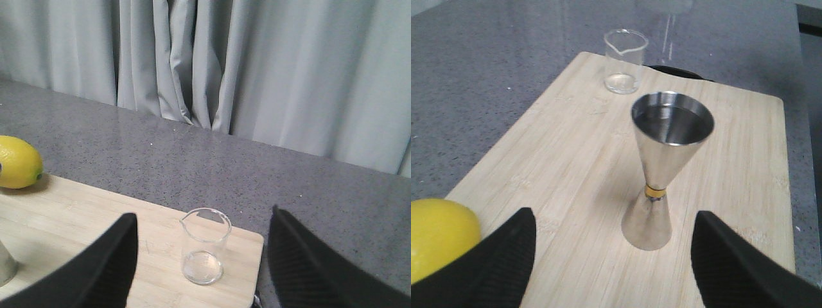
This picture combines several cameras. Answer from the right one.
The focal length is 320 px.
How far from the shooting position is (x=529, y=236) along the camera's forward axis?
104 mm

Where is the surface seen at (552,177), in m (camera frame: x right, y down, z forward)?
(-0.059, 0.033, 0.286)

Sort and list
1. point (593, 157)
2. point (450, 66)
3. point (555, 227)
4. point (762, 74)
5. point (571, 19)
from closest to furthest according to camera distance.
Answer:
point (555, 227)
point (593, 157)
point (450, 66)
point (762, 74)
point (571, 19)

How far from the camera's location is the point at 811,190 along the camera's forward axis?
32.4cm

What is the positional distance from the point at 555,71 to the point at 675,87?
169 mm

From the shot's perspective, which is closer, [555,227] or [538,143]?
[555,227]

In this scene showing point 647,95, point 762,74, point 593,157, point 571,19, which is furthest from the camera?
point 571,19

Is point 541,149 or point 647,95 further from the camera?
point 541,149

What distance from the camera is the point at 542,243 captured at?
23.9 cm

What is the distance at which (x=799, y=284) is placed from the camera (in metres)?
0.073

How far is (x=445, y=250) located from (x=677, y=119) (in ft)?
0.505

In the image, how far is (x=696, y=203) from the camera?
10.99 inches

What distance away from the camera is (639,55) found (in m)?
0.357

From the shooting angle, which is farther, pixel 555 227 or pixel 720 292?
pixel 555 227

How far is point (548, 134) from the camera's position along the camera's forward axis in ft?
1.069

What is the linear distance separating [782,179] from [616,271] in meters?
0.187

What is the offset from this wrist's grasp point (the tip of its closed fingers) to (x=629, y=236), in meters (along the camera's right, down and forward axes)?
(0.010, 0.041, 0.130)

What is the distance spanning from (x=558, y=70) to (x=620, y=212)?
0.845 feet

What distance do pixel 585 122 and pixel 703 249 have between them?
0.254 m

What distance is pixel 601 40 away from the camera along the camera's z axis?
52.4 centimetres

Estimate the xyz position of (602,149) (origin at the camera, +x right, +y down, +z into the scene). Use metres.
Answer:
(-0.014, 0.009, 0.317)

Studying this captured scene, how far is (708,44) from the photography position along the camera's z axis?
54.8 centimetres

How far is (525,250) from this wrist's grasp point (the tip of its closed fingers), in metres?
0.032

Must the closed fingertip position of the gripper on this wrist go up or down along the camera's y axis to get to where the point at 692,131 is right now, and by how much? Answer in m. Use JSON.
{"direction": "up", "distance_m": 0.039}

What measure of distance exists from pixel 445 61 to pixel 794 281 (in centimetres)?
48.1

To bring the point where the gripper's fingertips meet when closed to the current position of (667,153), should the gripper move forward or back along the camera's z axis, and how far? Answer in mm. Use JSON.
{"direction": "forward", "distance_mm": 55}

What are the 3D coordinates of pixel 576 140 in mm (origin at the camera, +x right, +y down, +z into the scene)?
(-41, 0, 323)
